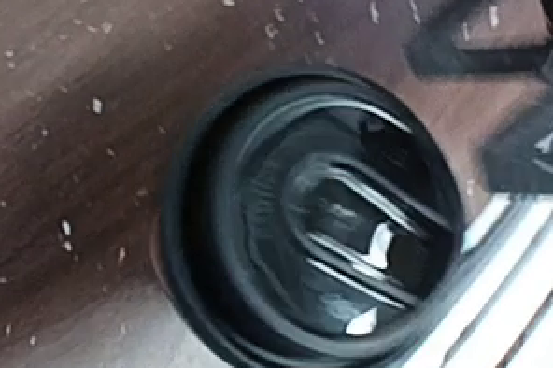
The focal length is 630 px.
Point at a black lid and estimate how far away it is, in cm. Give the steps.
Position in the image: (311, 219)
Edge pixels: (240, 366), (376, 87)
Apparent size = √((376 − 240)² + (366 − 87)²) = 310 px
Real size ≈ 8.0 cm
Distance = focal length × real size ÷ apparent size = 630 × 8.0 ÷ 310 = 16.3 cm
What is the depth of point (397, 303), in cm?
14.9
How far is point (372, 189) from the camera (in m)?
0.156
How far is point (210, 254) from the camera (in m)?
0.142
